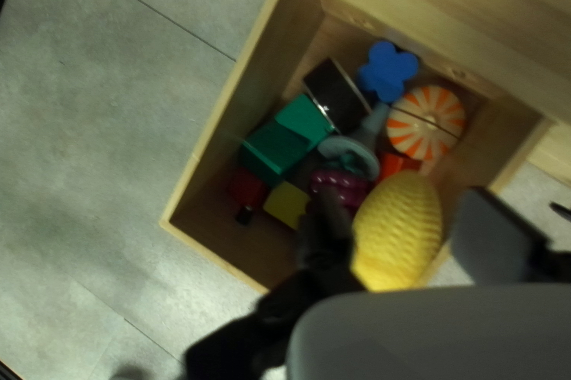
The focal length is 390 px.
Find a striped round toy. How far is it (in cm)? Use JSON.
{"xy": [425, 124], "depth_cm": 28.7}
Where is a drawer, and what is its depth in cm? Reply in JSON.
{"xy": [244, 245], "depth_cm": 28.8}
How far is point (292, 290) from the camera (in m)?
0.111
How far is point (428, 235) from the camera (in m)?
0.234
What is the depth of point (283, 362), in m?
0.102
